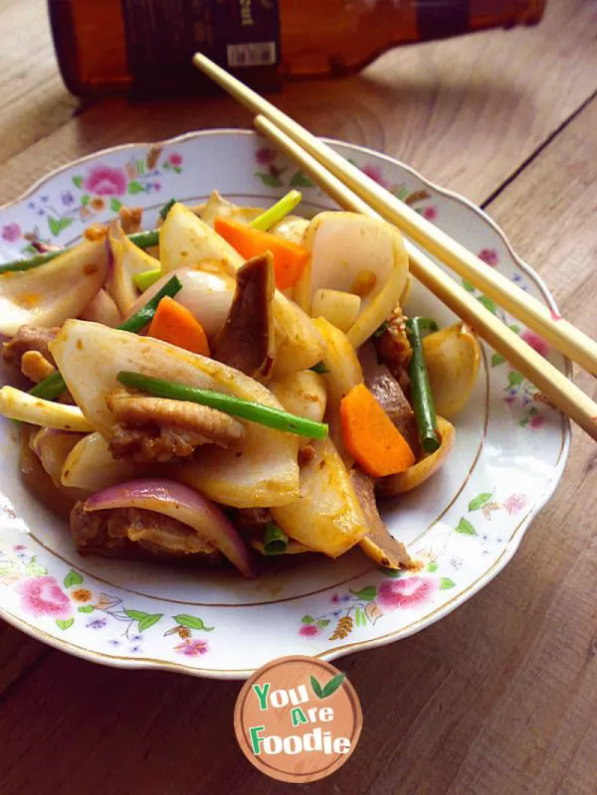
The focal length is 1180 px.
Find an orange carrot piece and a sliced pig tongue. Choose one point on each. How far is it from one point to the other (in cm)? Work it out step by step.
Orange carrot piece: pixel (372, 434), depth ≈ 43.4 cm
Sliced pig tongue: pixel (249, 321), depth ≈ 41.1 cm
Gap across the image ≈ 6.0 cm
Depth gap = 43.4 − 41.1 = 2.3 cm
Distance = √(gap across the image² + depth gap²) = √(6.0² + 2.3²) = 6.4 cm
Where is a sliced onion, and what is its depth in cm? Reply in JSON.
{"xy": [181, 512], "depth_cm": 39.4}
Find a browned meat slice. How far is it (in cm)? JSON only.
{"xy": [137, 536], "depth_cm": 39.7}
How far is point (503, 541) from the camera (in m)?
0.407
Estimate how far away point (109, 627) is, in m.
0.386
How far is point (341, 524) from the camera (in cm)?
40.0
